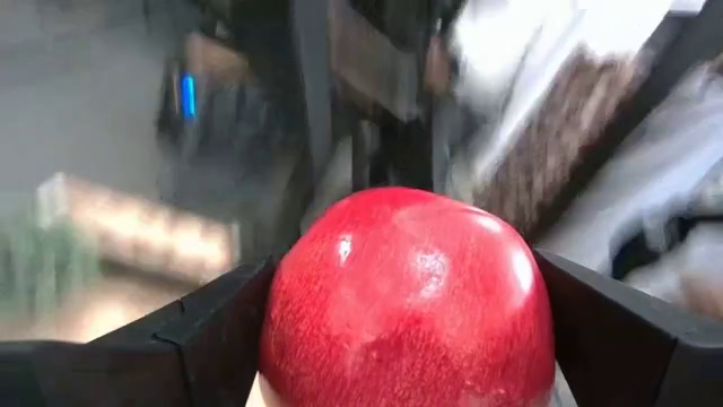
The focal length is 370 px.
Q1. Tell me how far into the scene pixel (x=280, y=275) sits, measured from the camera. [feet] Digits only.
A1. 0.3

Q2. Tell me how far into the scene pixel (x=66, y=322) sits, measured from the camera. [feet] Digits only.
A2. 1.7

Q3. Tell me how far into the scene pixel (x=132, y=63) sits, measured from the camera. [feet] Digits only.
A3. 10.5

